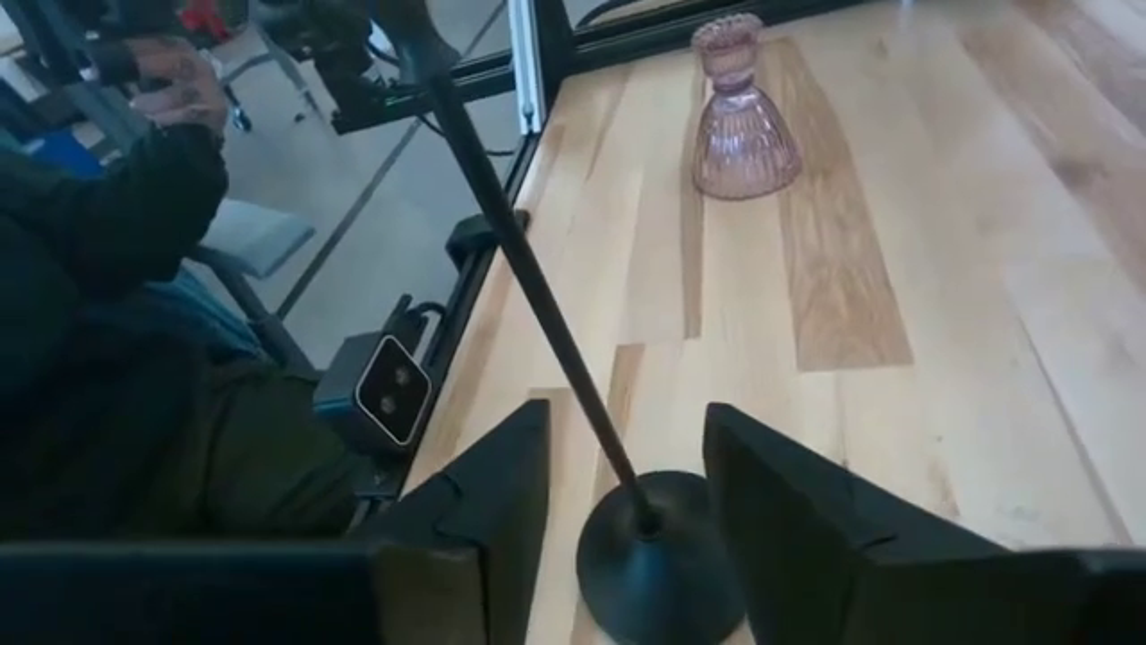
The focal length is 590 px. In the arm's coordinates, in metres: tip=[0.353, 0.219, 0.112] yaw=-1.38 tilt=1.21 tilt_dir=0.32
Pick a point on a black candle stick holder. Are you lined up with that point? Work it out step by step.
Black candle stick holder: at (654, 567)
Where the gripper would land if lowered vertically: below the image
Offset right in the image ≈ -0.021 m
Offset up in the image ≈ 0.027 m
Image right, in the arm's axes = (cos(yaw), sin(yaw)) = (cos(-1.38), sin(-1.38)) = (0.190, -0.982)
Image up, in the arm's axes = (-sin(yaw), cos(yaw)) = (0.982, 0.190)
Move = offset right × image right + offset up × image up = -0.021 × (0.190, -0.982) + 0.027 × (0.982, 0.190) = (0.023, 0.026) m
New position = tip + move = (0.353, 0.219) + (0.023, 0.026) = (0.376, 0.245) m
Length of the move = √(0.023² + 0.026²) = 0.035 m
Lined up (within 0.02 m)? 0.035 ≥ 0.02, so no
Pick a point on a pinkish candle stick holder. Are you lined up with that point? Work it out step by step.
Pinkish candle stick holder: at (742, 110)
Where the gripper would land if lowered vertically: below the image
Offset right in the image ≈ 0.064 m
Offset up in the image ≈ 0.269 m
Image right, in the arm's axes = (cos(yaw), sin(yaw)) = (cos(-1.38), sin(-1.38)) = (0.190, -0.982)
Image up, in the arm's axes = (-sin(yaw), cos(yaw)) = (0.982, 0.190)
Move = offset right × image right + offset up × image up = 0.064 × (0.190, -0.982) + 0.269 × (0.982, 0.190) = (0.276, -0.012) m
New position = tip + move = (0.353, 0.219) + (0.276, -0.012) = (0.629, 0.207) m
Length of the move = √(0.276² + (-0.012)²) = 0.276 m
Lined up (within 0.02 m)? 0.276 ≥ 0.02, so no
